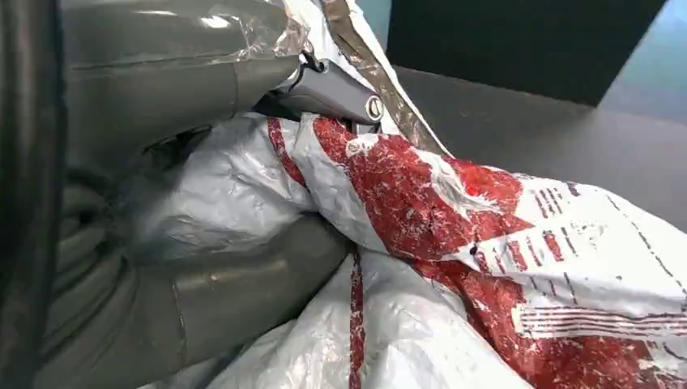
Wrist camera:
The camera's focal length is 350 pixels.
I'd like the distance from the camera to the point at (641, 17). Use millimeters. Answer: 194 mm.
